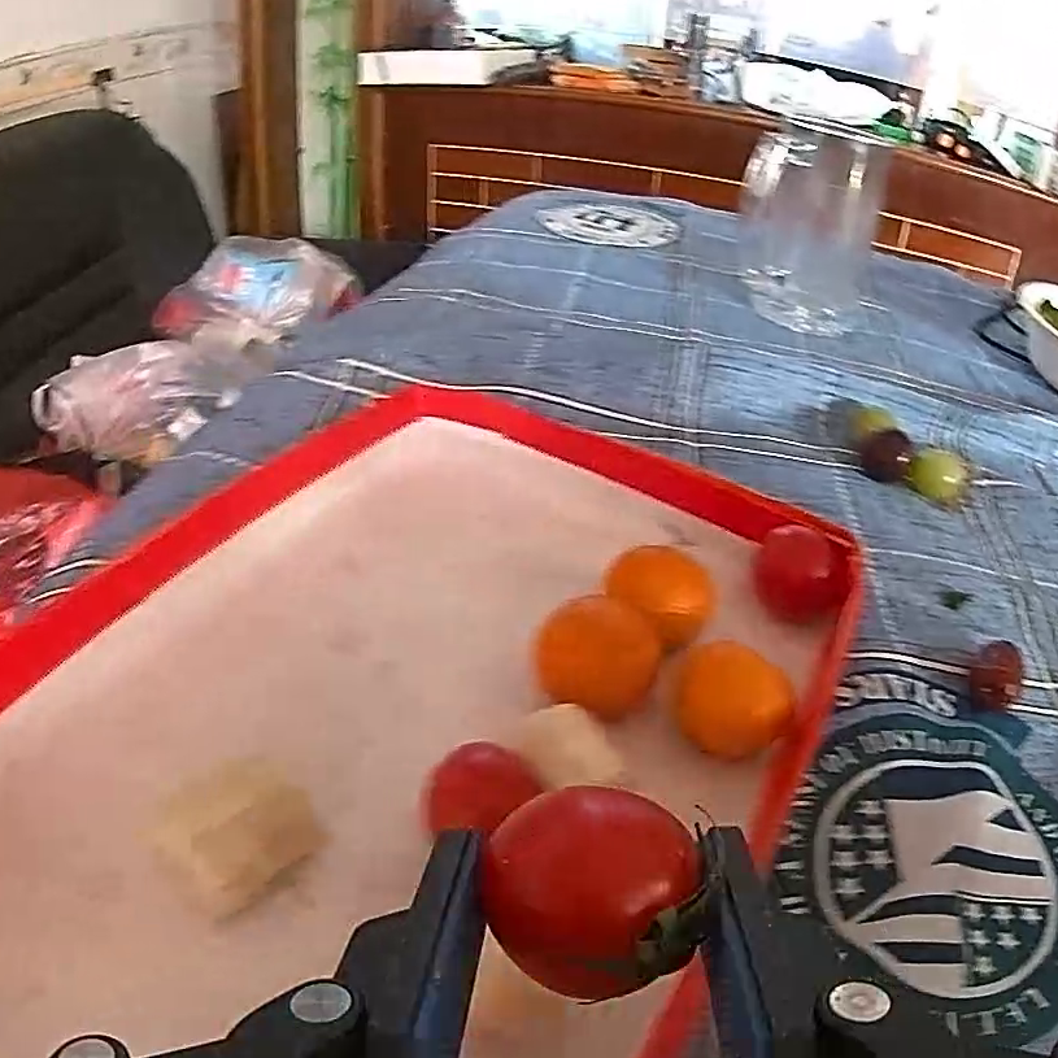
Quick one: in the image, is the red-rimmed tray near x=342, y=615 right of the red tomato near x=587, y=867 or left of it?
left

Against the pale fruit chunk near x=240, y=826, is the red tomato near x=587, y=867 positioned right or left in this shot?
right

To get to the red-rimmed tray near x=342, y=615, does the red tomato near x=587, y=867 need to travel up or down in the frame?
up

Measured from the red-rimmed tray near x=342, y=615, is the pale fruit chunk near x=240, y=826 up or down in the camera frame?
down

